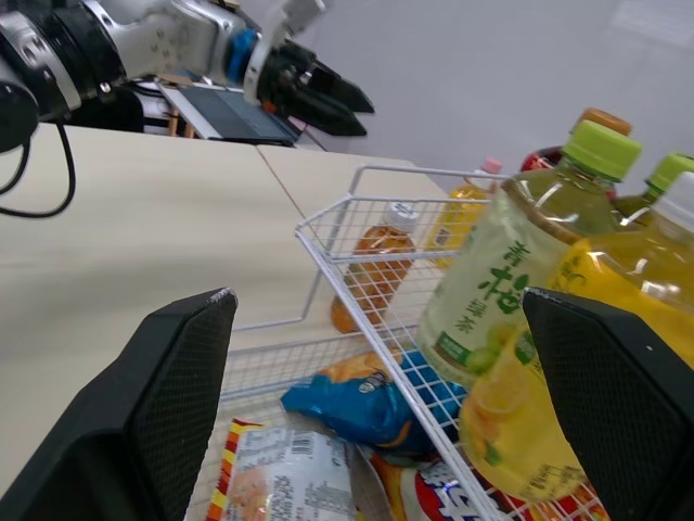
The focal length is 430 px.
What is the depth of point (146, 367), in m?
0.063
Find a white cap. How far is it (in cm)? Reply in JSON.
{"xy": [398, 216], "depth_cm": 40.1}
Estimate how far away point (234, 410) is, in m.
0.355
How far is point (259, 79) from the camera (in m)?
0.355
